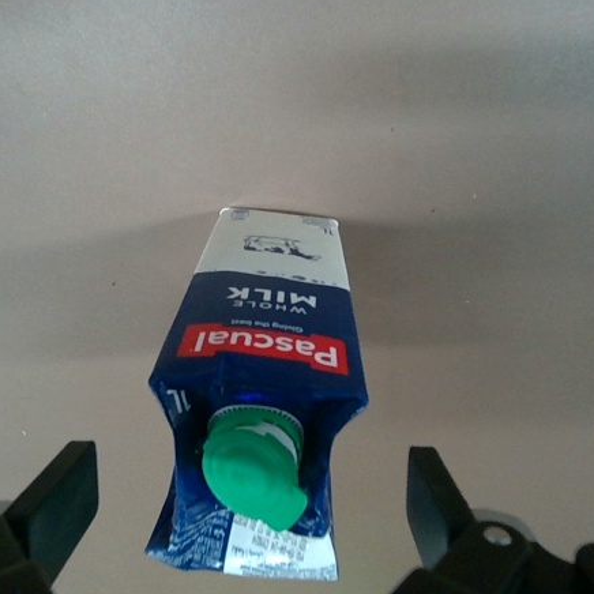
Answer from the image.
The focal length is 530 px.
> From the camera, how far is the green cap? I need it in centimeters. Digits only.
15.6
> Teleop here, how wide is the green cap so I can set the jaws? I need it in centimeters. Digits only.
2.9
